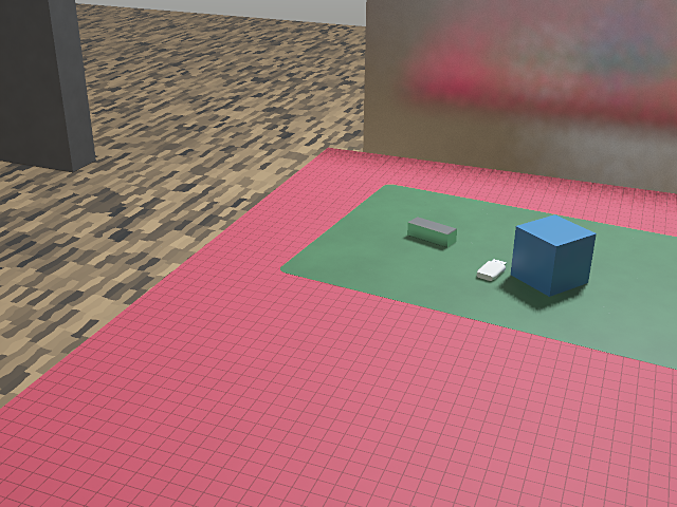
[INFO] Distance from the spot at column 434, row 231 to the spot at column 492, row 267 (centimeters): 9
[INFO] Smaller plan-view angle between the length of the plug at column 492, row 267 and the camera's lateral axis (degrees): 56
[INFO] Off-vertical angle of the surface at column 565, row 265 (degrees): 0
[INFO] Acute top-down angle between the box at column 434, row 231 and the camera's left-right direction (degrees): 38
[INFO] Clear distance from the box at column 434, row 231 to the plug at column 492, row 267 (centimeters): 6
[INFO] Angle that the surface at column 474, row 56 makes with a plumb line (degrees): 0
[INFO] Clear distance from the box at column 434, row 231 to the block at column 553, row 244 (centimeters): 9
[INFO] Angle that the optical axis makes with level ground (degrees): 26
